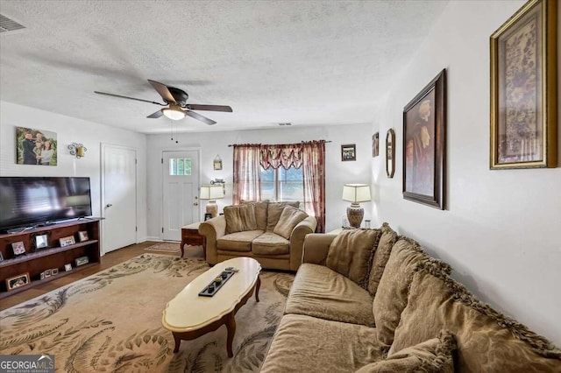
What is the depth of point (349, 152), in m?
4.344
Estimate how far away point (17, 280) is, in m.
2.938
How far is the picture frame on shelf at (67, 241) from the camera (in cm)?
348.6
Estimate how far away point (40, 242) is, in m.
3.195
